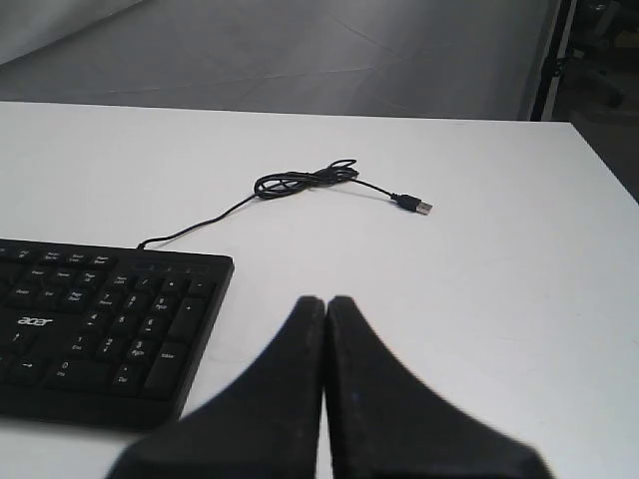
Give the distance from the end effector fingertips to the keyboard at (105, 326). Use centimetres. Tell me briefly. -> Roughly 25.4 cm.
